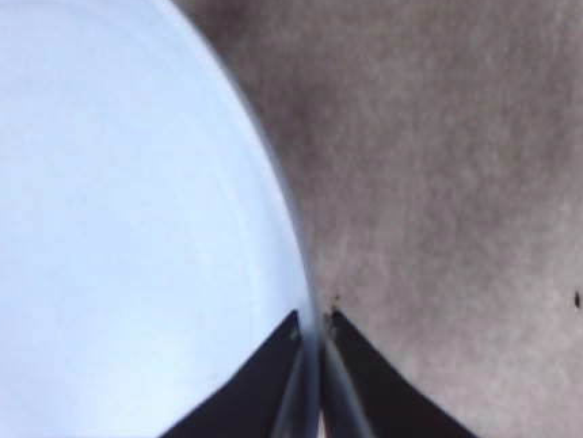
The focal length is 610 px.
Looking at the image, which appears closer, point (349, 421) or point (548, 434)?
point (349, 421)

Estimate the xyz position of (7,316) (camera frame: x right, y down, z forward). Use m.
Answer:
(-0.093, 0.032, 0.206)

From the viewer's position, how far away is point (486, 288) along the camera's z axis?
0.234 m

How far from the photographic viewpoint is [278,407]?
0.294 ft

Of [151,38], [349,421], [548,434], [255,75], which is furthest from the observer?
[255,75]

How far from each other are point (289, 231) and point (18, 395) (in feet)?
0.461

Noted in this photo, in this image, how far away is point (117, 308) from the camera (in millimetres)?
185

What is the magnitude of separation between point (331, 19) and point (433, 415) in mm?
211

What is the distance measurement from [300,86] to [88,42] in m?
0.126

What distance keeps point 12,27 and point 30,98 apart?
0.76 inches

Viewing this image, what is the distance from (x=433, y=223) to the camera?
0.243m

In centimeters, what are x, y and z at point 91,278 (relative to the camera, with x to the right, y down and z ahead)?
(-6.0, 1.8, 18.7)

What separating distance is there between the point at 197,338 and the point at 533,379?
5.17 inches

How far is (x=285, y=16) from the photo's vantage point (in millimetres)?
274

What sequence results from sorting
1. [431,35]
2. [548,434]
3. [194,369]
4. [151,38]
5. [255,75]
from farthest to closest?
1. [255,75]
2. [431,35]
3. [548,434]
4. [194,369]
5. [151,38]

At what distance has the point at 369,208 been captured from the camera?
0.255 meters

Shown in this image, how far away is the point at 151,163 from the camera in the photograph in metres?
0.163

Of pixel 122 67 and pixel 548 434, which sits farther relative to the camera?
pixel 548 434

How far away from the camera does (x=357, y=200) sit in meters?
0.257

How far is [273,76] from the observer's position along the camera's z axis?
275 mm

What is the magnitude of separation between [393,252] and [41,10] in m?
0.155

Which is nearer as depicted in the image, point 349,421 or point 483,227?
point 349,421

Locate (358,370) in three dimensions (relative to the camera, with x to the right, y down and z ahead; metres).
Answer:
(0.011, 0.025, 0.101)
